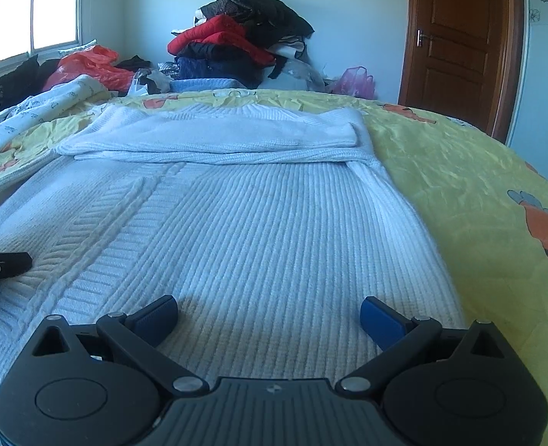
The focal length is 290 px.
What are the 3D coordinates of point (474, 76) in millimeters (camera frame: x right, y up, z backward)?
(1618, 1201, -1668)

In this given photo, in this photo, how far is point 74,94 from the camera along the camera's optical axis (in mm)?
571

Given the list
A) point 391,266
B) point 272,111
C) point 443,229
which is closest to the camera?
point 391,266

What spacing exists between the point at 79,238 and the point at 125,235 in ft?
0.133

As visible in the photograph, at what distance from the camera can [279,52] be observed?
5.477 feet

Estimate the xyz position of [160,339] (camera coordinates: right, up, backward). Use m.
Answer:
(-0.050, -0.050, -0.111)

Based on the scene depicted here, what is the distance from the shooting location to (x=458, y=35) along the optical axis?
1522 mm

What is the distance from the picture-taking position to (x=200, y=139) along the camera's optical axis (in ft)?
0.996

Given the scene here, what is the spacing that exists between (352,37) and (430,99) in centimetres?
78.9

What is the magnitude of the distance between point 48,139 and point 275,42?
166.3 centimetres

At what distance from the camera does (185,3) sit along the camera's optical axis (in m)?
1.900

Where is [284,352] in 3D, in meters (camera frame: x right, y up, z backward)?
(0.005, -0.059, -0.122)

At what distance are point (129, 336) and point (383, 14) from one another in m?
2.459

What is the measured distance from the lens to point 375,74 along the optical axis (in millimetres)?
1953

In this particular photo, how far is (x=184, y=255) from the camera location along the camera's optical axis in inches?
6.73

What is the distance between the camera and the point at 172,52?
164.3 centimetres

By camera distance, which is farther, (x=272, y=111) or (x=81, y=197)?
(x=272, y=111)

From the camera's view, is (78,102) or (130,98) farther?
(130,98)

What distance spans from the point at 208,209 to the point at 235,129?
0.161 meters

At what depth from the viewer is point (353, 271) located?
165 mm

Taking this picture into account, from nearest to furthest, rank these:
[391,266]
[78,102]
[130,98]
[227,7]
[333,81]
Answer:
[391,266] → [78,102] → [130,98] → [227,7] → [333,81]

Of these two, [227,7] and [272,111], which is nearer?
[272,111]
